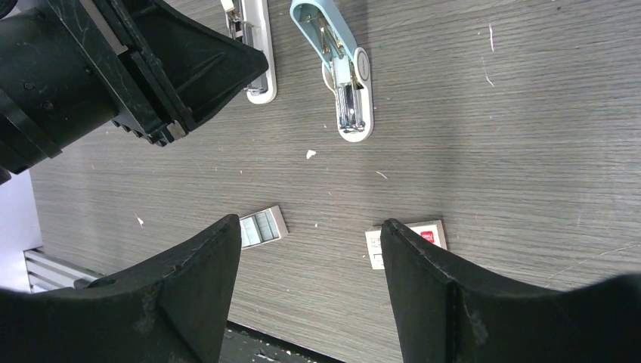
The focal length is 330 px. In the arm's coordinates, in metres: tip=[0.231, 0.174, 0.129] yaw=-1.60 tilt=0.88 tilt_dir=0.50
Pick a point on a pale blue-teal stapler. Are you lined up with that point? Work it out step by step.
Pale blue-teal stapler: at (317, 17)
Going straight down, the gripper lands at: (391, 190)
Gap right in the image ~ -0.028 m
Gap up in the image ~ 0.110 m
Image right, in the arm's axes = (cos(yaw), sin(yaw)) = (cos(-1.60), sin(-1.60)) = (-0.029, -1.000)
Image up, in the arm's axes = (-sin(yaw), cos(yaw)) = (1.000, -0.029)
Move = gap right * image right + gap up * image up = -0.028 * (-0.029, -1.000) + 0.110 * (1.000, -0.029) = (0.111, 0.025) m
Goal = tip + move = (0.231, 0.174) + (0.111, 0.025) = (0.342, 0.199) m
Length of the move = sqrt(0.111**2 + 0.025**2) = 0.114 m
Lined up (within 0.02 m)? 0.114 >= 0.02, so no
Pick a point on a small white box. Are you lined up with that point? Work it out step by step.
Small white box: at (428, 228)
Going straight down, the gripper lands at: (391, 190)
Gap right in the image ~ 0.032 m
Gap up in the image ~ -0.022 m
Image right, in the arm's axes = (cos(yaw), sin(yaw)) = (cos(-1.60), sin(-1.60)) = (-0.029, -1.000)
Image up, in the arm's axes = (-sin(yaw), cos(yaw)) = (1.000, -0.029)
Move = gap right * image right + gap up * image up = 0.032 * (-0.029, -1.000) + (-0.022) * (1.000, -0.029) = (-0.023, -0.031) m
Goal = tip + move = (0.231, 0.174) + (-0.023, -0.031) = (0.208, 0.143) m
Length of the move = sqrt((-0.023)**2 + (-0.031)**2) = 0.039 m
Lined up (within 0.02 m)? 0.039 >= 0.02, so no
